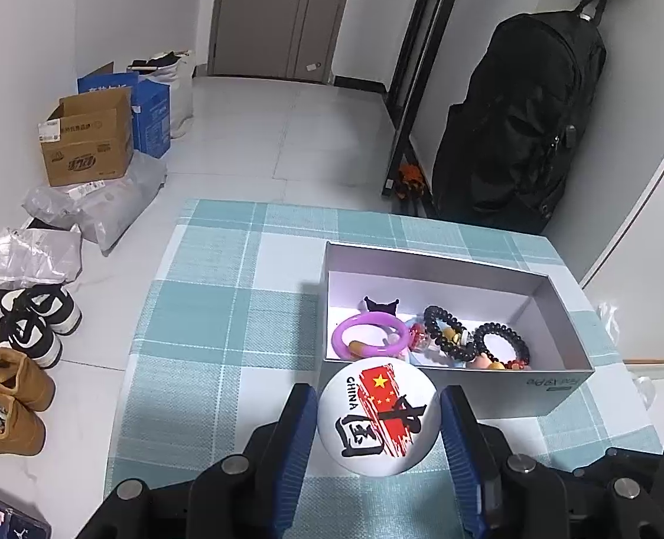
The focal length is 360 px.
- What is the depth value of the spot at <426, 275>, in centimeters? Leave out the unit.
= 26.0
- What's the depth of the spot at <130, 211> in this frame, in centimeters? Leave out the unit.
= 91.6
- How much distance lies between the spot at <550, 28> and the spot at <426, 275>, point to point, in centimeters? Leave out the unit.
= 46.7
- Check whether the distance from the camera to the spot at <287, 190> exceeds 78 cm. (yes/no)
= Yes.
